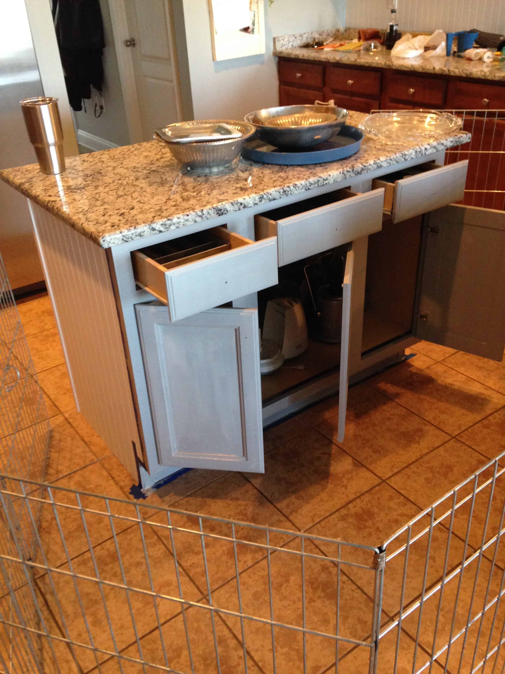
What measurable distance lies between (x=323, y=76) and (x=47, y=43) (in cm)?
165

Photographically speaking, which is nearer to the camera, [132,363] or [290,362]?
[132,363]

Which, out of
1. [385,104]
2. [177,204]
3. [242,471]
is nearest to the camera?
[177,204]

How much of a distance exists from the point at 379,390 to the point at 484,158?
143cm

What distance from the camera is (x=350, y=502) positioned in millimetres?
1704

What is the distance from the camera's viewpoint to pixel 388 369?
7.52 ft

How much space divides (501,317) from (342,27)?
2871mm

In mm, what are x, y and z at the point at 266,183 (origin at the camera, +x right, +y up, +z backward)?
(35, 394, -1535)

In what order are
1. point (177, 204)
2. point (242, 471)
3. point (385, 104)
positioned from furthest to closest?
point (385, 104) > point (242, 471) > point (177, 204)

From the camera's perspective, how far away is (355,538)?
159cm

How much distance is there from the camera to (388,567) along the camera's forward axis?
1.50 metres

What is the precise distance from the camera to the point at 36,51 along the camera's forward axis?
8.34 ft

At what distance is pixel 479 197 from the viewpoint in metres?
2.98

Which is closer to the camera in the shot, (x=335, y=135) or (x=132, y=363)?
(x=132, y=363)

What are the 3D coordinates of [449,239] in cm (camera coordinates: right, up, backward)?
(65, 32, -196)

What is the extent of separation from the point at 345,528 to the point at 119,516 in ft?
3.13

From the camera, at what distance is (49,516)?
172cm

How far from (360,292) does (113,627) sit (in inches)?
46.4

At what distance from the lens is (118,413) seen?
5.68 ft

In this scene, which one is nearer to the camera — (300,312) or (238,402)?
(238,402)

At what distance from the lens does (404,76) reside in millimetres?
3105

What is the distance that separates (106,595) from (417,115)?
5.73 ft

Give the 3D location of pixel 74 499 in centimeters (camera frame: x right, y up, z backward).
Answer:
(-51, -47, -171)
